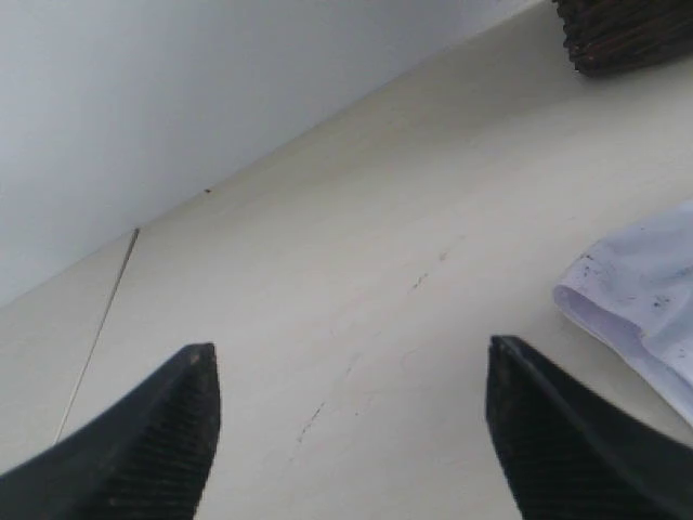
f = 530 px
How far is pixel (572, 270) from me, looking through this camera? ~12.4 inches
Guess how far pixel (62, 373) is from the lens. ~21.9 inches
Where along the depth axis is pixel (386, 17), counting from the camera? ~23.6 inches
Taking depth into account, what's the distance between pixel (244, 356) and pixel (221, 69)? ~13.8 inches
How far away does pixel (96, 182) sit from the point where this was shot? ~26.9 inches
ok so pixel (244, 356) and pixel (72, 326), which one is further away from the camera in this shot pixel (72, 326)
distance from pixel (72, 326) to pixel (386, 17)? ~19.9 inches
